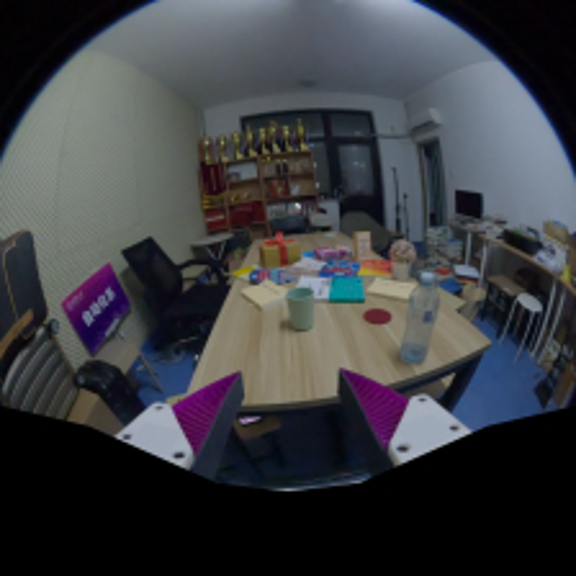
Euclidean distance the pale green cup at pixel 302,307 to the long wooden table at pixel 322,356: 0.15 meters
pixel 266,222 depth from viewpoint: 3.50 meters
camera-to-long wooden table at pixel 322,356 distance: 0.53 meters
